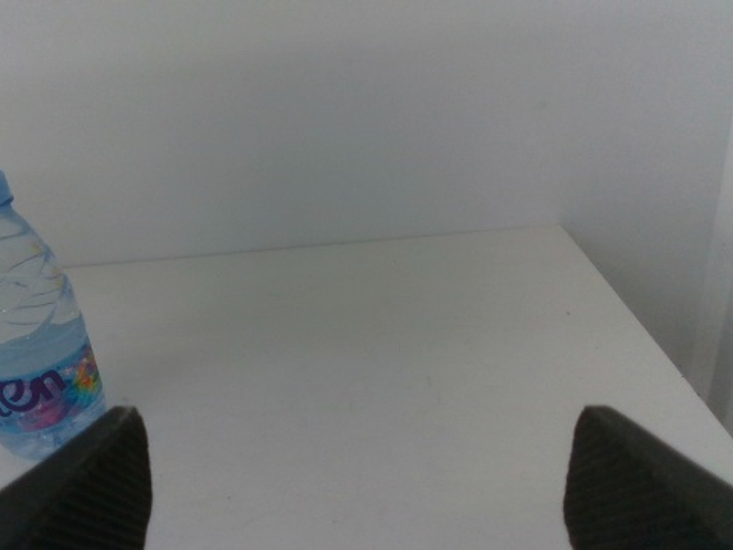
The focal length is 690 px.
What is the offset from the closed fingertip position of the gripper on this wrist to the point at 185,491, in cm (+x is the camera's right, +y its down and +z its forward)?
(-9.4, 8.2, 24.2)

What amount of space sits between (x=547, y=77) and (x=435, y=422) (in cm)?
34.2

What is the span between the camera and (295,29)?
567mm

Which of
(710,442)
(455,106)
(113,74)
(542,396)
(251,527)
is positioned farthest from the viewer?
(455,106)

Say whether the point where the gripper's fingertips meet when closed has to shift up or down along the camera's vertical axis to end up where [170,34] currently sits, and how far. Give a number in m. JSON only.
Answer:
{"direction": "up", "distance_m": 0.230}

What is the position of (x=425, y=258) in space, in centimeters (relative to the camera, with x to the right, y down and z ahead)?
(5.2, -1.4, 61.6)

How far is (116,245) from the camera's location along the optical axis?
63.5 centimetres

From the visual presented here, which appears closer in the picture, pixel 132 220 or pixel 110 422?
pixel 110 422

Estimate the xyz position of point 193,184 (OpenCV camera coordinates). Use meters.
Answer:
(-0.157, -0.082, 0.615)

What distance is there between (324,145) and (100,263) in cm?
24.2

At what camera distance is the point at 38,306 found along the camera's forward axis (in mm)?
359

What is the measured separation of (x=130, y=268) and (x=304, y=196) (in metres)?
0.176

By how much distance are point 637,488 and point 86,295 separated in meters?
0.561

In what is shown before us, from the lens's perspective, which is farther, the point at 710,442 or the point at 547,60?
the point at 547,60

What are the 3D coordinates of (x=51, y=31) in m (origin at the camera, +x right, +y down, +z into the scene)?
(-0.257, -0.199, 0.548)

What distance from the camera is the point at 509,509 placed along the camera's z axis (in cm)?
34.3

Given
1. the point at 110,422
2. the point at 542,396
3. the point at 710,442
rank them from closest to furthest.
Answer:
the point at 110,422, the point at 710,442, the point at 542,396

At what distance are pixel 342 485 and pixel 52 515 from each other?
0.964 ft

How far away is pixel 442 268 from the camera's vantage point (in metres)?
0.595

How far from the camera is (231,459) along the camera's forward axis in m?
0.382

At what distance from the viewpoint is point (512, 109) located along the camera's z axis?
614 millimetres

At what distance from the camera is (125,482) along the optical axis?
0.104 metres

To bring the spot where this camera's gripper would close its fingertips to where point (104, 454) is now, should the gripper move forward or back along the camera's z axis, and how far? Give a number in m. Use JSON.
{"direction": "back", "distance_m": 0.023}

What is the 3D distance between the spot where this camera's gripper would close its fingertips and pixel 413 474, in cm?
26.0

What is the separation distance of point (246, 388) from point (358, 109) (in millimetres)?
277

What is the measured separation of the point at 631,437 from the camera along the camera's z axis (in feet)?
0.342

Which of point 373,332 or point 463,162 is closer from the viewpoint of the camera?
point 373,332
